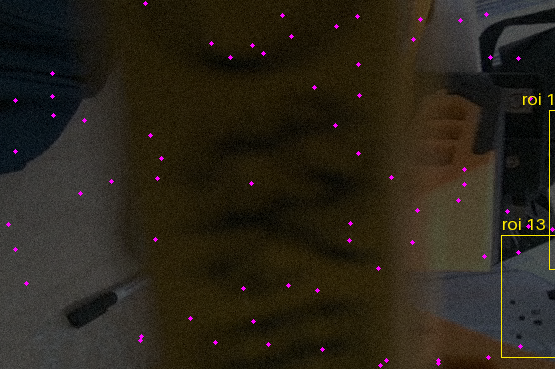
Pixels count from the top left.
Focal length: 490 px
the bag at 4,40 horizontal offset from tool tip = left by 7.5 inches
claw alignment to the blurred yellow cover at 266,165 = left by 0.3 inches and up by 2.1 inches
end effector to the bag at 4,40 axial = 7.9 inches
